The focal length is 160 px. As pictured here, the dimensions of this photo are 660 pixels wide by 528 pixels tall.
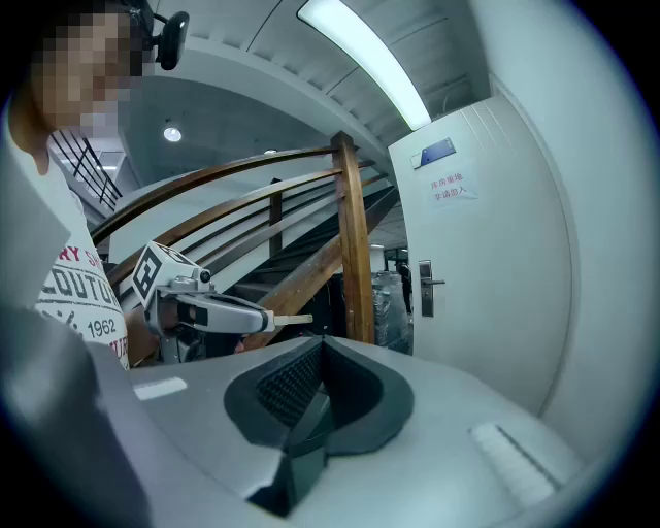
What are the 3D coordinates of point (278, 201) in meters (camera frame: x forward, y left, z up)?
(2.443, 0.832, 1.046)

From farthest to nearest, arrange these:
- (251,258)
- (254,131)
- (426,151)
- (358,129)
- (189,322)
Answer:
(251,258), (254,131), (358,129), (426,151), (189,322)

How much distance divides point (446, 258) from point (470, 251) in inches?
5.73

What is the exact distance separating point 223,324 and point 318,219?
3.077m

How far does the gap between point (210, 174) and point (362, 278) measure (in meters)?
1.094

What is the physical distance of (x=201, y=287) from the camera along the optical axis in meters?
0.173

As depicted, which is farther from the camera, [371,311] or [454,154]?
[371,311]

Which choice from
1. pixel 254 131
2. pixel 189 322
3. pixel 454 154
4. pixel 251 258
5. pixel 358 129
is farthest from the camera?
pixel 251 258

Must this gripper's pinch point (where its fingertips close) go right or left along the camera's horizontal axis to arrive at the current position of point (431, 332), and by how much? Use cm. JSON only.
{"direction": "right", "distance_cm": 65.6}

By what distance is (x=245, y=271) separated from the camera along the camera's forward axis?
7.061 ft

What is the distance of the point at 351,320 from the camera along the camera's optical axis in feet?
3.749

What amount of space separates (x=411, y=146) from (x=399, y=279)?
4.558 feet

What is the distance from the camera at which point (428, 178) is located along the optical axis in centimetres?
81.4

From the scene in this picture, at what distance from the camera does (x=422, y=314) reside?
34.64 inches

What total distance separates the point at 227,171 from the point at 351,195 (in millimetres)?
856

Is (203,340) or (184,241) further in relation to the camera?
(184,241)

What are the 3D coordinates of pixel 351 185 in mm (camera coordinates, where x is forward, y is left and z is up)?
(1152, -179, 626)

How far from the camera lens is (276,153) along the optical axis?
2.663 ft

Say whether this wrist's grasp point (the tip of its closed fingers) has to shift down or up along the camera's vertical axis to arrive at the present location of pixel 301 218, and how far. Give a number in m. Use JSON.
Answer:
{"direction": "up", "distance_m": 0.320}

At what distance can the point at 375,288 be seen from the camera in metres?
1.570

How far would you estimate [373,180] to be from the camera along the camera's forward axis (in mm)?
1656

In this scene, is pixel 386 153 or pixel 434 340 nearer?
pixel 434 340

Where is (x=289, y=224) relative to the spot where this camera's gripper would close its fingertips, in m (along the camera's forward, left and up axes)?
(0.713, 0.207, 0.269)

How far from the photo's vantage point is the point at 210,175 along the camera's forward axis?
0.556 meters

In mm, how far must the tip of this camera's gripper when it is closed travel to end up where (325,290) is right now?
1574

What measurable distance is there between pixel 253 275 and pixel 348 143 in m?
1.928

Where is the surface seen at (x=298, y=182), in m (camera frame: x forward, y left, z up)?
(0.890, 0.186, 0.508)
